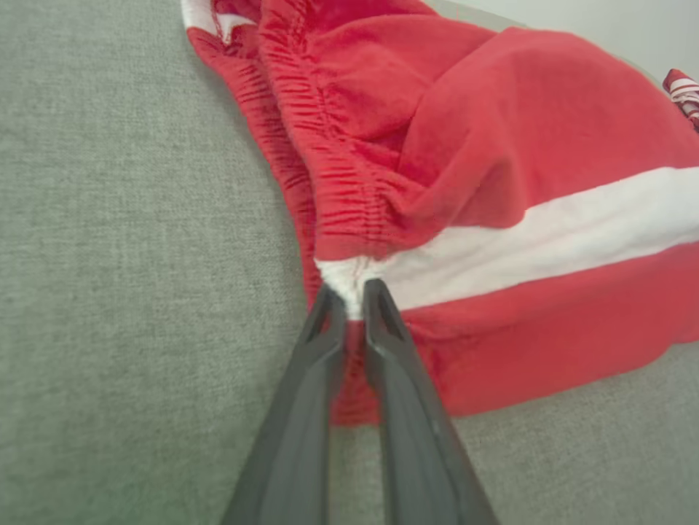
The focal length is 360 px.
**Question:** Which of pixel (628, 363) and pixel (539, 423) is at the front, depth-wise? Reply in plain English.
**Answer:** Comparing pixel (628, 363) with pixel (539, 423), the nearer to the camera is pixel (539, 423).

**Question:** How far is pixel (291, 320) from where the picture was taken? Reply in plain English.
**Answer:** Pixel (291, 320) has a depth from the camera of 11.2 cm.

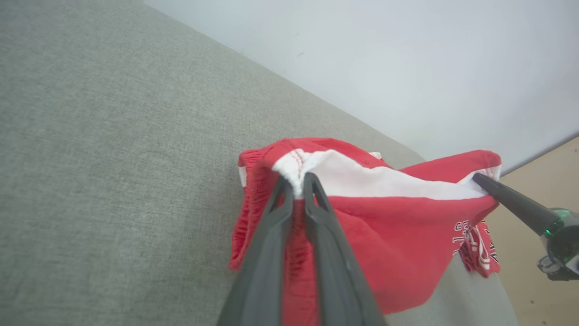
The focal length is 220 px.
**Question:** Which of pixel (341, 64) and pixel (99, 194) is at the front, depth-wise? Reply in plain English.
**Answer:** Comparing pixel (341, 64) with pixel (99, 194), the nearer to the camera is pixel (99, 194).

**Question:** How far is pixel (432, 127) from where the picture was taken? Reply in plain English.
**Answer:** Pixel (432, 127) has a depth from the camera of 80.1 cm.

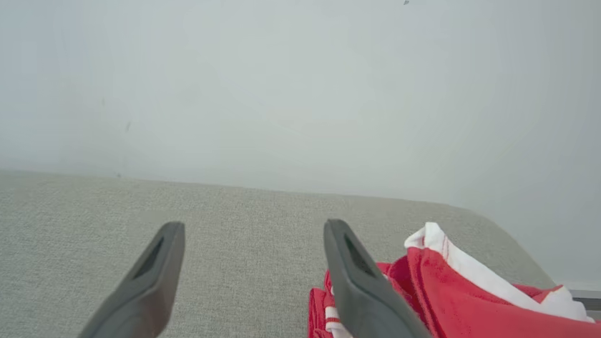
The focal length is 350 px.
**Question:** Which of pixel (456, 305) and pixel (320, 316) is at the front, depth-wise? Reply in plain English.
**Answer:** Comparing pixel (456, 305) with pixel (320, 316), the nearer to the camera is pixel (456, 305).

**Question:** How far is pixel (385, 48) from where the picture was taken? Reply in plain English.
**Answer:** Pixel (385, 48) has a depth from the camera of 52.4 cm.

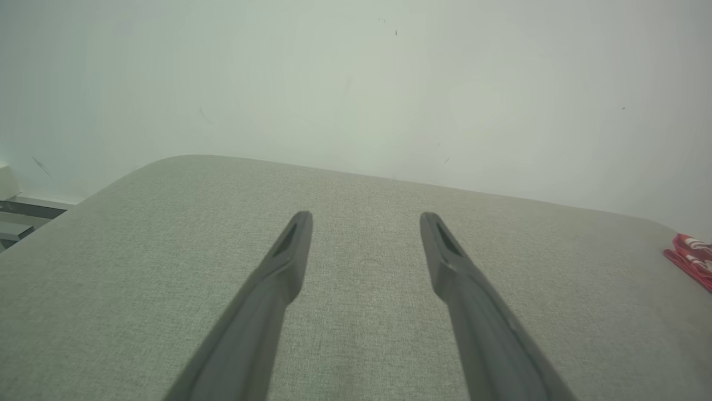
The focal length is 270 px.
**Question:** Which of pixel (478, 55) and pixel (498, 219) is at the front, depth-wise? Reply in plain English.
**Answer:** Comparing pixel (478, 55) with pixel (498, 219), the nearer to the camera is pixel (498, 219).

**Question:** How far is pixel (146, 264) from where the picture was taken? Reply in plain English.
**Answer:** Pixel (146, 264) has a depth from the camera of 24.3 cm.

